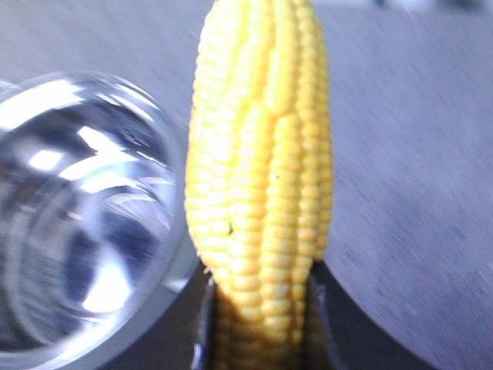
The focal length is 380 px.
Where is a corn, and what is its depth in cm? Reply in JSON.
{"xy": [259, 190], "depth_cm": 9.6}
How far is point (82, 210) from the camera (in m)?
0.38
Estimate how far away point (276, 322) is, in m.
0.09
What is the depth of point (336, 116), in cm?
42.0
